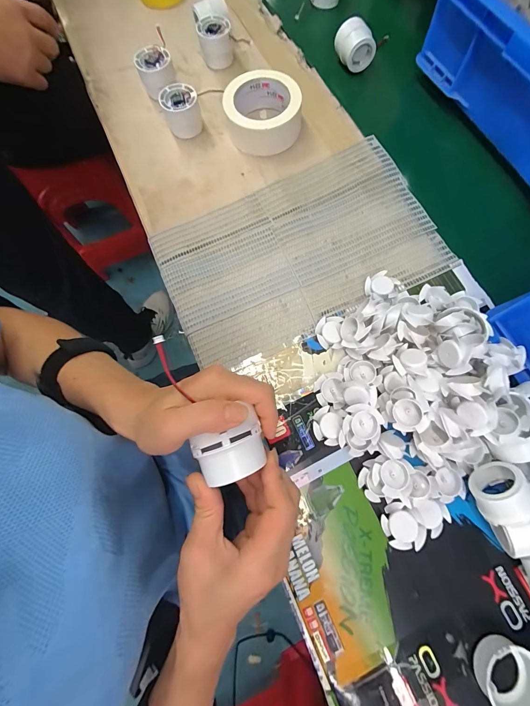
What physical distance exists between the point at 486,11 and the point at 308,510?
2.019ft

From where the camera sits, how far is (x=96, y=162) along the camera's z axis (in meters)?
0.855

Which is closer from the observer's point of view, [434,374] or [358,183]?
[434,374]

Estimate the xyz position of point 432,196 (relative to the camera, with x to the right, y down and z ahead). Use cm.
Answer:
(35.6, -33.4, 61.0)

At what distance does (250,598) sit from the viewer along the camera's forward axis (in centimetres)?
21.7

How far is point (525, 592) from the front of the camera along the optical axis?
31.3 centimetres

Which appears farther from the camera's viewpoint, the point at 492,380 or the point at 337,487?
the point at 337,487

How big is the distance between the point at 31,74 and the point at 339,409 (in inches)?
23.66

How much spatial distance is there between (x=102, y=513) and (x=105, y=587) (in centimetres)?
4.0

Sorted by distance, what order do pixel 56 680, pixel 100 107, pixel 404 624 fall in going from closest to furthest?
pixel 56 680 < pixel 404 624 < pixel 100 107

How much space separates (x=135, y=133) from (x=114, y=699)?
60.8 centimetres

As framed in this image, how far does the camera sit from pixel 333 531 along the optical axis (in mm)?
335

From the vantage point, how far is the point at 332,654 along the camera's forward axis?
0.313 m

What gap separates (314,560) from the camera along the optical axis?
329 millimetres

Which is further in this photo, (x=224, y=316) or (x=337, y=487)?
(x=224, y=316)

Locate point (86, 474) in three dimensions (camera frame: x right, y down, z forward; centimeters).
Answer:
(-11.6, 7.7, 22.3)

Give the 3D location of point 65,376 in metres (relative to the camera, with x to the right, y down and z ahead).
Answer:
(-0.173, 0.017, 0.289)

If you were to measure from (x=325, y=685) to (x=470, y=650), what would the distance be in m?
0.136

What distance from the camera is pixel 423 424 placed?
0.300 metres

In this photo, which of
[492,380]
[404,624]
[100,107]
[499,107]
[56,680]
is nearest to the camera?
[56,680]

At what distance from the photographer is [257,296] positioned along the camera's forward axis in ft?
1.297

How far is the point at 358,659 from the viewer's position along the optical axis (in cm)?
30.9

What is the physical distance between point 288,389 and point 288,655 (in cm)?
95.5
